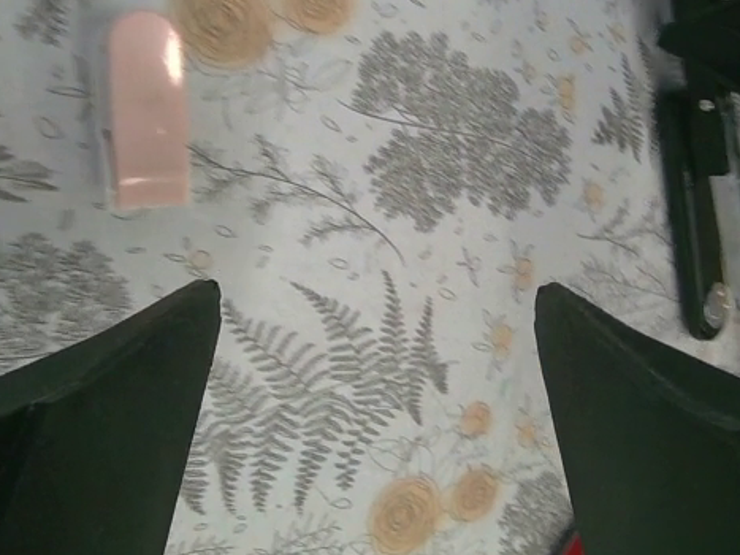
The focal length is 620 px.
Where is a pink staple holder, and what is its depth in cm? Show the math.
Position in the image: (148, 59)
Opposite edges: (143, 11), (152, 206)
Apparent span = sqrt((152 - 143)**2 + (206 - 11)**2) = 195 px
Actual span ~ 6.2 cm
Depth = focal length * actual span / apparent span = 620 * 6.2 / 195 = 19.7 cm
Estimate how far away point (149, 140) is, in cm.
19.4
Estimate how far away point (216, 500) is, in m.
0.25
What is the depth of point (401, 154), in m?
0.28
